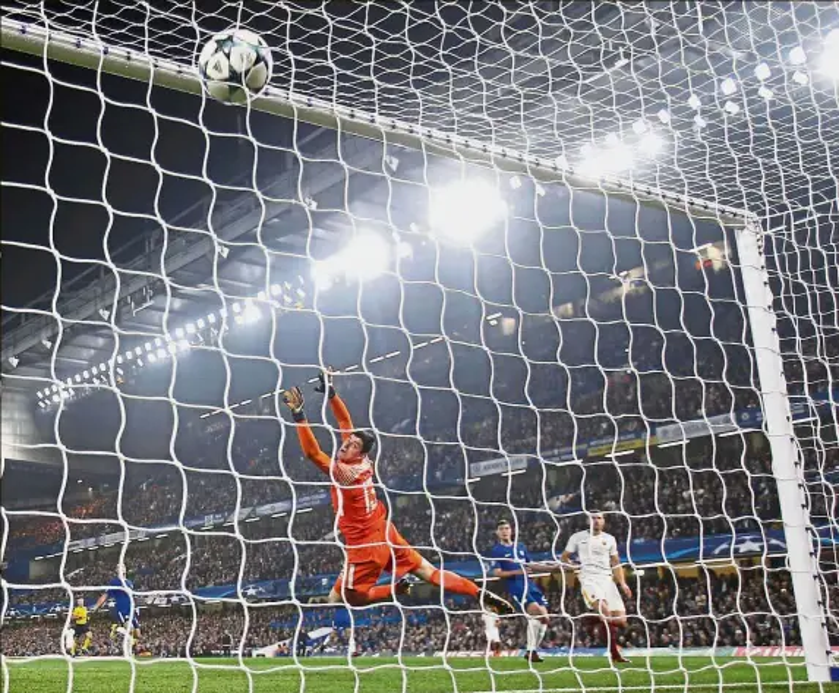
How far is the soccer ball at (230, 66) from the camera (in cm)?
327.1
